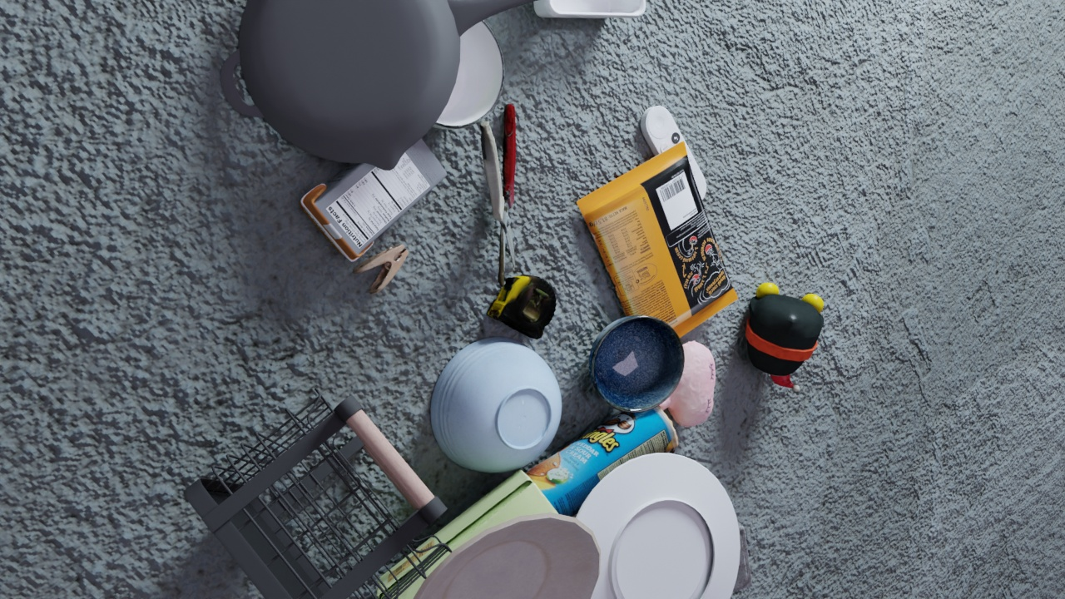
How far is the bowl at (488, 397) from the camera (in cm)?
81.6
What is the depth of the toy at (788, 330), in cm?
101.2
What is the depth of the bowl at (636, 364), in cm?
89.7
